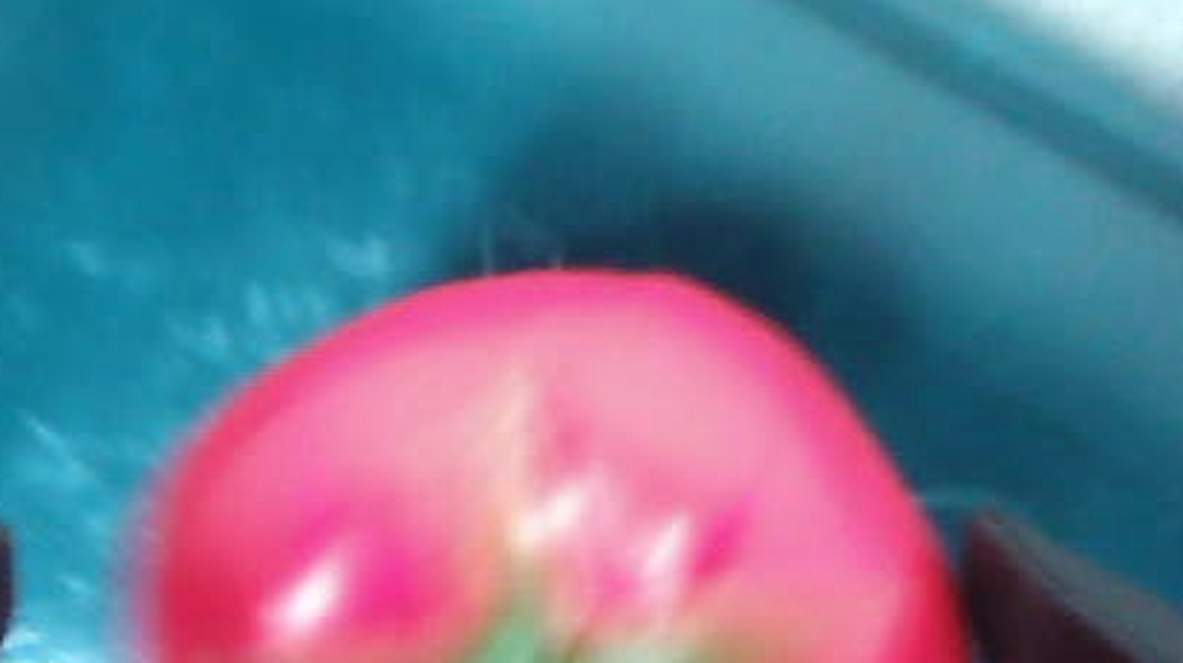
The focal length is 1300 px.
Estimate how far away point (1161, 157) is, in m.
0.168
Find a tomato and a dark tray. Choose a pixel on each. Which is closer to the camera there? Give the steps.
Tomato: pixel (552, 624), depth ≈ 10.1 cm
Dark tray: pixel (301, 4), depth ≈ 18.1 cm
Comparison: 10.1 < 18.1
Closer to the camera: tomato
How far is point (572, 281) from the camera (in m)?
0.116
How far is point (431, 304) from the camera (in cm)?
11.7
